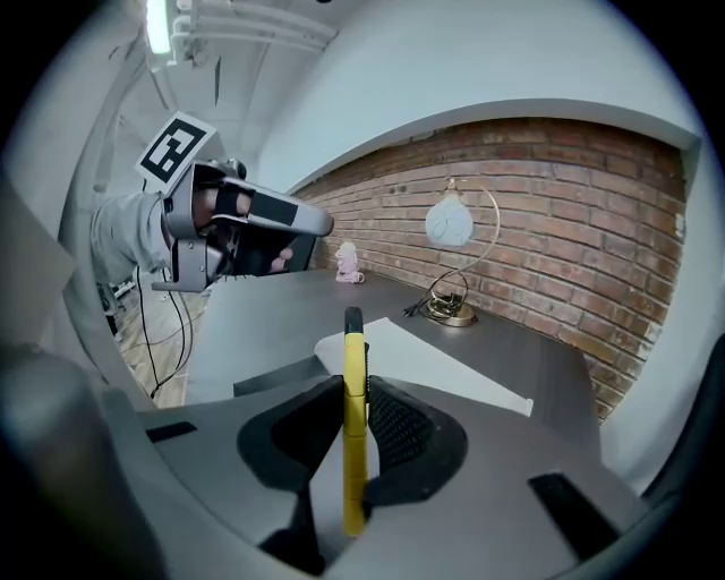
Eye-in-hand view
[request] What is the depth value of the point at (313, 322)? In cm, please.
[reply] 43.4cm.
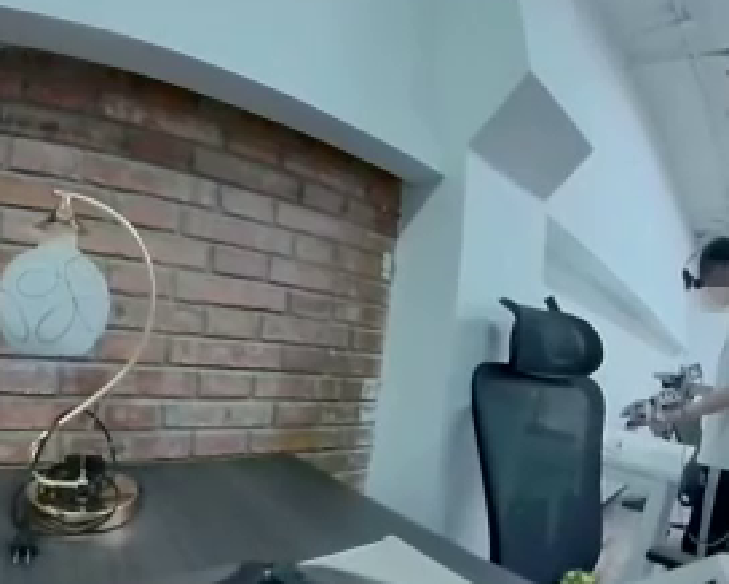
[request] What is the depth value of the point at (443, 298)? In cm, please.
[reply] 91.8cm.
